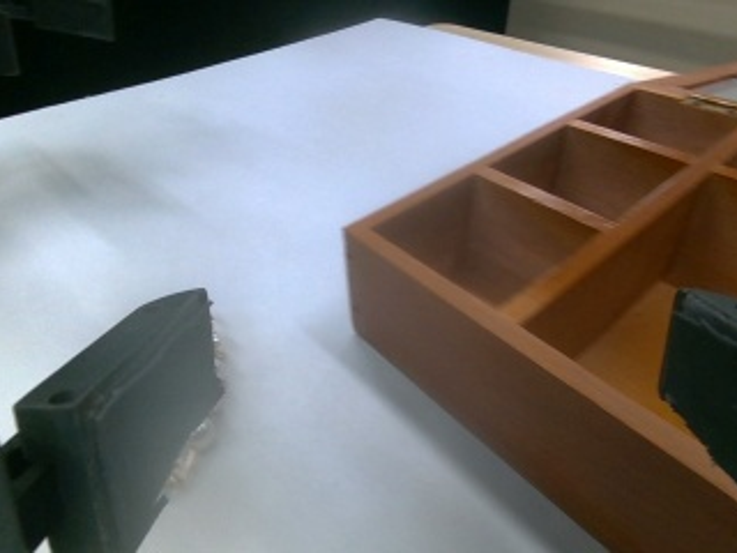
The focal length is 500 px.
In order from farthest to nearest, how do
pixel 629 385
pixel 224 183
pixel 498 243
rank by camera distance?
pixel 224 183 → pixel 498 243 → pixel 629 385

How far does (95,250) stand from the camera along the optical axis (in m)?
0.259

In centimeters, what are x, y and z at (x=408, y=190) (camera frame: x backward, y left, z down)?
(-28.3, -2.3, -4.9)

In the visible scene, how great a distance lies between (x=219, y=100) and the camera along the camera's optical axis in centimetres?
41.0

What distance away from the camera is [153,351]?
71mm

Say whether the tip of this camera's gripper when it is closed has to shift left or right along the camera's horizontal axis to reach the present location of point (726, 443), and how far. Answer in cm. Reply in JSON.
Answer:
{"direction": "right", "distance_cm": 4.0}

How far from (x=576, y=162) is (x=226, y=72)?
354 mm

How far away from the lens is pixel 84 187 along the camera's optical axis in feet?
1.019

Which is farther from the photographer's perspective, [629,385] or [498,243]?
[498,243]

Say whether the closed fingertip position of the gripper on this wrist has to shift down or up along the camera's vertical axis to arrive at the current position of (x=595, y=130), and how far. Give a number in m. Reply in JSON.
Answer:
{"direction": "up", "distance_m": 0.071}

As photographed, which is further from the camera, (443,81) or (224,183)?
(443,81)

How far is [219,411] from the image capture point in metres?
0.178

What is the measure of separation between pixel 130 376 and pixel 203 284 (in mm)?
173

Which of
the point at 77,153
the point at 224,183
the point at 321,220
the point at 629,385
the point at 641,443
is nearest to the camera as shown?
the point at 641,443

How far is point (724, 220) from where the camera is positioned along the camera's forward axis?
185 mm

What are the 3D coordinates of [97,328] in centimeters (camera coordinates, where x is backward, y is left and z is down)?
(-21.5, 11.3, 2.2)

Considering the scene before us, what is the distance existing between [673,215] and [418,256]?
9.4cm

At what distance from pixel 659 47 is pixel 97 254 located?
1.504 m

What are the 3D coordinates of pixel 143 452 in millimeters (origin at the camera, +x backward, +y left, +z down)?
(-68, 30, 23)

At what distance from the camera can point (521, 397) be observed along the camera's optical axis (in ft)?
0.433

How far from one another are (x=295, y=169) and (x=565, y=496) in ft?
0.781

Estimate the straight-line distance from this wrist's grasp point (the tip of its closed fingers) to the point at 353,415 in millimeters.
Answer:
76

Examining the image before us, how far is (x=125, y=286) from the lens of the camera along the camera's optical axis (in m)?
0.235

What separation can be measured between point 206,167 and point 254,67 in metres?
0.193

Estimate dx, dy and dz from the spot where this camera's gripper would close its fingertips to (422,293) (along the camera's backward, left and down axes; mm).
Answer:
(-35, -2, -1)

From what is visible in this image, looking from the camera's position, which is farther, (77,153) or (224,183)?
(77,153)

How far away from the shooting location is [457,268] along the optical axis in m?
0.215
